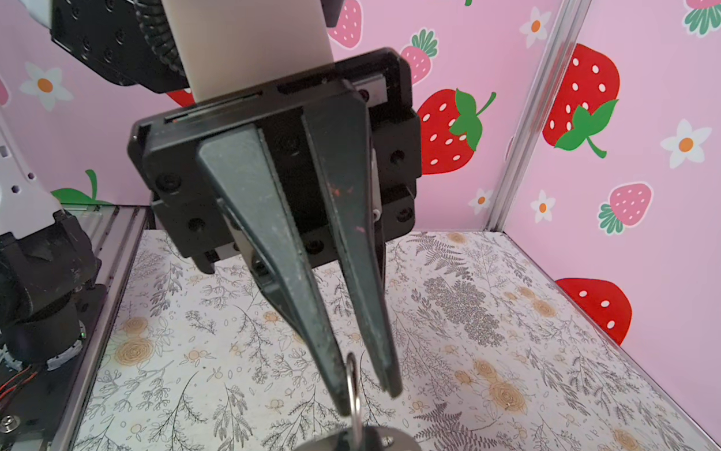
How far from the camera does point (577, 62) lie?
73.1cm

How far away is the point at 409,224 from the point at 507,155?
29.87 inches

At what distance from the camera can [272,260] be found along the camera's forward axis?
10.3 centimetres

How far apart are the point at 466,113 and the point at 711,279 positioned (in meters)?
0.46

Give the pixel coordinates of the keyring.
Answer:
(355, 405)

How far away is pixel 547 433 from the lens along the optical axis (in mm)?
451

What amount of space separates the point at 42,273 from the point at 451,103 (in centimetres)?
67.7

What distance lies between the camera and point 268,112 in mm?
125

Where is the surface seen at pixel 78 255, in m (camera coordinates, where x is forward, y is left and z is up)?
(0.389, 0.284, -0.029)

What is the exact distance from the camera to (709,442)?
19.02 inches

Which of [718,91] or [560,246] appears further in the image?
[560,246]

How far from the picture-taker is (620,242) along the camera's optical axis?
641 millimetres

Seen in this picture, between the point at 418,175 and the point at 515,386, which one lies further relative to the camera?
the point at 515,386

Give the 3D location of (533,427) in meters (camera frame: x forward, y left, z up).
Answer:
(0.454, -0.204, -0.223)

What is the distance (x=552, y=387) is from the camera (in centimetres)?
51.2

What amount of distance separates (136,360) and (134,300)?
0.332ft

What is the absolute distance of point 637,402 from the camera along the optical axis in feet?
1.69

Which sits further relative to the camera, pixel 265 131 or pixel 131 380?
pixel 131 380
